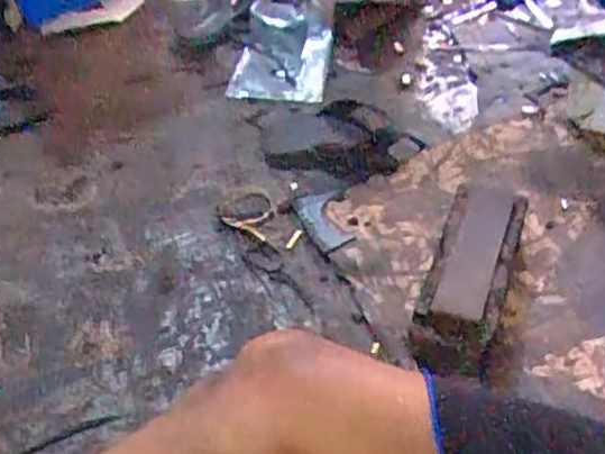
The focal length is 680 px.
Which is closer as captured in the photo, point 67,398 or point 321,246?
point 67,398

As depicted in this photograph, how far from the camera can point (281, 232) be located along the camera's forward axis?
83.7 centimetres

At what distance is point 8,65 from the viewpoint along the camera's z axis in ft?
2.279

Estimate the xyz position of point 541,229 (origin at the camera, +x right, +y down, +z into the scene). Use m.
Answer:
(0.284, 0.003, 0.812)

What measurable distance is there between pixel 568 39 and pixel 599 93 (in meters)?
0.096

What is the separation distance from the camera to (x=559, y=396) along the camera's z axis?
65.8 centimetres

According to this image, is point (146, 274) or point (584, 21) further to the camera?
point (584, 21)

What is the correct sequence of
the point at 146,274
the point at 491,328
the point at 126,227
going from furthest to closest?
the point at 126,227 > the point at 146,274 > the point at 491,328

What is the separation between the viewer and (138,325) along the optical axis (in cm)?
74.3

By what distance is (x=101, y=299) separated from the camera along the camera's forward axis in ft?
2.473

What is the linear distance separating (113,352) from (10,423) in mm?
121

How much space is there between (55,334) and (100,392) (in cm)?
8.5

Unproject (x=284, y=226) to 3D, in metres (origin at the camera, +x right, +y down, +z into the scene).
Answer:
(-0.022, -0.001, 0.842)

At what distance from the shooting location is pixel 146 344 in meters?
0.729

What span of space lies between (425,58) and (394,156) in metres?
0.287

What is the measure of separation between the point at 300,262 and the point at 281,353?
283 mm

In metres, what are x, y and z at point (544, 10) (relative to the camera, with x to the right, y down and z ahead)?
(0.425, -0.379, 1.197)

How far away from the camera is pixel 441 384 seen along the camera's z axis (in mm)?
651

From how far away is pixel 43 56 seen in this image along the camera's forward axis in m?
0.689

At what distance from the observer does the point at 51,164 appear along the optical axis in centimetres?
86.3

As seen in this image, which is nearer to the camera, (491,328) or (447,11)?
(491,328)

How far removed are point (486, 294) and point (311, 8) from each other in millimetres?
664

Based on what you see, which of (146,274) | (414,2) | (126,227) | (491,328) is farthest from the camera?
(414,2)
